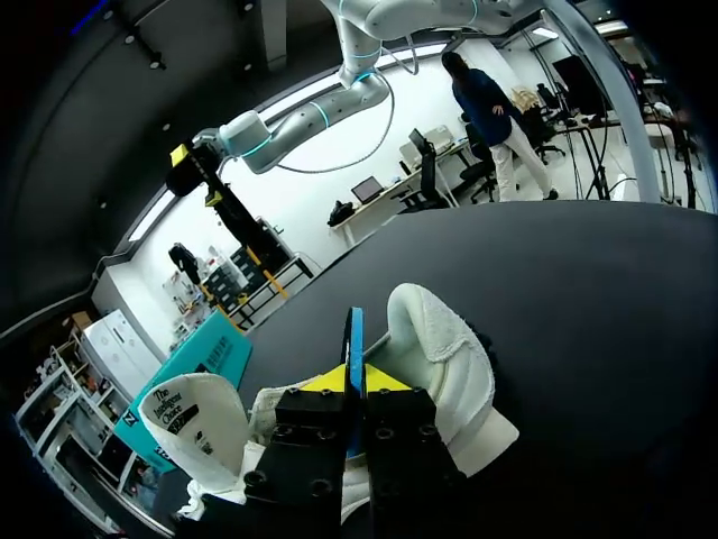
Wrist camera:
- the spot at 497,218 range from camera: 0.368 m.
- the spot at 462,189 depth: 3.311 m.
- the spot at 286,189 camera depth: 2.873 m.
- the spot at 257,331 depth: 0.763 m.
